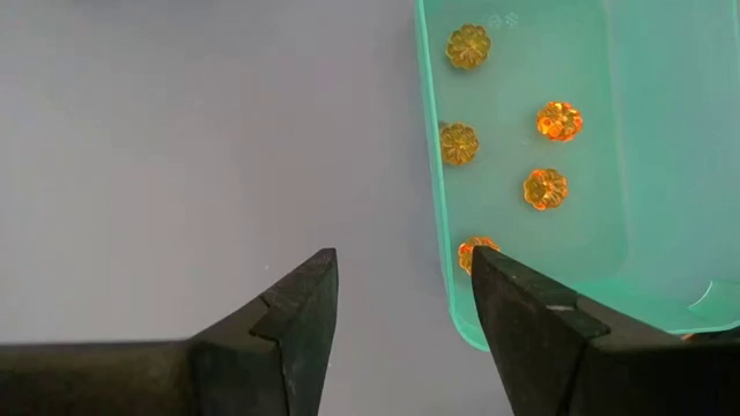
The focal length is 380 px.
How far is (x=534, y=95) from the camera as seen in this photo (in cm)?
21.2

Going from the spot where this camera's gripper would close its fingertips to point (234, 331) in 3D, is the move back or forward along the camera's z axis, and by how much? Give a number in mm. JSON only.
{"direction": "back", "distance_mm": 47}

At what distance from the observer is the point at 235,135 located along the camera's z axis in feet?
0.721

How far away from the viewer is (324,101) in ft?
0.714

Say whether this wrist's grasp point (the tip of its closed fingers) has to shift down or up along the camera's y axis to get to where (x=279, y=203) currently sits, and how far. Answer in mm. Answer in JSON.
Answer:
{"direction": "up", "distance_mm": 21}

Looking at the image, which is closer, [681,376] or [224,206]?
[681,376]

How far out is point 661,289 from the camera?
0.199 meters

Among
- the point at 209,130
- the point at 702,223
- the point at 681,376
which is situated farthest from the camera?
the point at 209,130

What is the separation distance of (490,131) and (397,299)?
110 millimetres

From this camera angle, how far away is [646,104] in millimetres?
200

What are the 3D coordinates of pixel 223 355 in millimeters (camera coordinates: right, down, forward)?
(-16, 17, 42)

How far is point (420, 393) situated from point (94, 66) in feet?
0.898

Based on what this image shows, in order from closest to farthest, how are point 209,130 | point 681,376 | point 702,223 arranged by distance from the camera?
point 681,376 → point 702,223 → point 209,130

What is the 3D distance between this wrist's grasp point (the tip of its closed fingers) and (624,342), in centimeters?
6.0

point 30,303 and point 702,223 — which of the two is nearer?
point 702,223

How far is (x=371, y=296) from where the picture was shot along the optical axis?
0.217 meters

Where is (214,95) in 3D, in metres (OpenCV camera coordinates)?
(-0.091, -0.066, 0.220)

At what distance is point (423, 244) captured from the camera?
8.50 inches

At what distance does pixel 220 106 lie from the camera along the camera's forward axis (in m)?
0.220

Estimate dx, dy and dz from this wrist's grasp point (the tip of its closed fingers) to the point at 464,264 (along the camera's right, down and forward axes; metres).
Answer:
(0.044, 0.013, 0.104)

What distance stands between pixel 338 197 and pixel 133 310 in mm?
140

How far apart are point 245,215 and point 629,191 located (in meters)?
0.220

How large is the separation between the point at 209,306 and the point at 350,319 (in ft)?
0.275

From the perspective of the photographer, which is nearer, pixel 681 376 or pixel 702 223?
pixel 681 376

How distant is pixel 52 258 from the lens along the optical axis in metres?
0.224

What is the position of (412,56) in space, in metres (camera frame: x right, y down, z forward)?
(0.025, -0.087, 0.216)

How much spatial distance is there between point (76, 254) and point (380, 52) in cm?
21.8
